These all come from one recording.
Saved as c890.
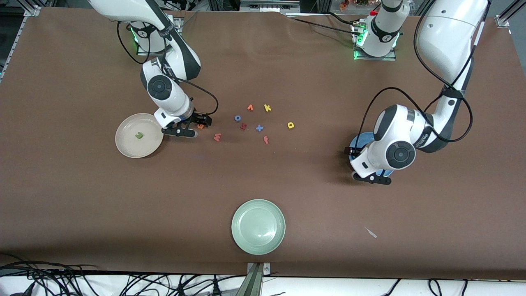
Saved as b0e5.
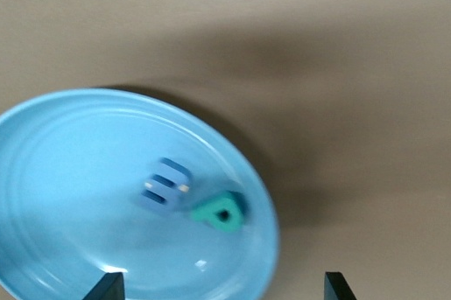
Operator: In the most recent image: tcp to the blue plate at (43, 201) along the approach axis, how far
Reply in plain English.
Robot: For the fingertips to be even with the blue plate at (43, 201), the arm must advance 6.1 cm.
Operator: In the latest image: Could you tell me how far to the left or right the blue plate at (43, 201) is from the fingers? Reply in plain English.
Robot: To line the gripper up with the blue plate at (43, 201), it needs to move 12.5 cm left.
